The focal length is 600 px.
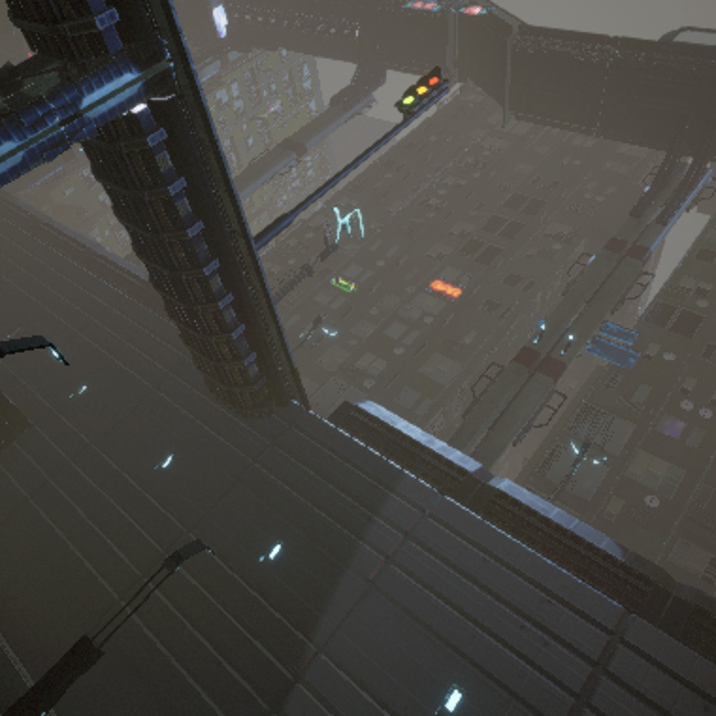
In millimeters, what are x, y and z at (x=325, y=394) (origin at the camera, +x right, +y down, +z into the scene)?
(-2011, 2166, 35559)

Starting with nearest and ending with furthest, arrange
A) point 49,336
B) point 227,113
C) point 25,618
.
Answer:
point 25,618 → point 49,336 → point 227,113

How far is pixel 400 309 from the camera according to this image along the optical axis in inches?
1517

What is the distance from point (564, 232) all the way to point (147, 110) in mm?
36243

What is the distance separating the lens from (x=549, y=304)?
4366cm

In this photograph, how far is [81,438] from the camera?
23.0 metres

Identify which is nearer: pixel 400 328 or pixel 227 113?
pixel 400 328

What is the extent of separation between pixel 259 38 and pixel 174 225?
4517 cm

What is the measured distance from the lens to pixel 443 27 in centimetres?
4177

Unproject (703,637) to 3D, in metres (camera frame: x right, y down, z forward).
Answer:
(9.03, 7.34, 16.39)

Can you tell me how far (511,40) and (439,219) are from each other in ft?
41.4

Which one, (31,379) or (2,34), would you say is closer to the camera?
(31,379)

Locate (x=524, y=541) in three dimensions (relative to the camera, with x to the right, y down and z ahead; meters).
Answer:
(5.02, 5.58, 18.65)

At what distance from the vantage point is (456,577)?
17668 millimetres

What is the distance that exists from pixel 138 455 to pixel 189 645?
7.63 m

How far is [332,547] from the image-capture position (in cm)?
1876

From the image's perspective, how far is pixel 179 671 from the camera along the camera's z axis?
16.9m

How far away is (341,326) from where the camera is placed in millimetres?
40602

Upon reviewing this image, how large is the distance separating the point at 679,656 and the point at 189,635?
13184 millimetres

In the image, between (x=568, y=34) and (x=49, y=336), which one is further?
(x=568, y=34)

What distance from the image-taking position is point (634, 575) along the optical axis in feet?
58.0

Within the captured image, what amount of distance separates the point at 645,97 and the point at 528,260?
481 inches

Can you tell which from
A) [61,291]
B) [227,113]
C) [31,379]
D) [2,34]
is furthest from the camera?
[227,113]
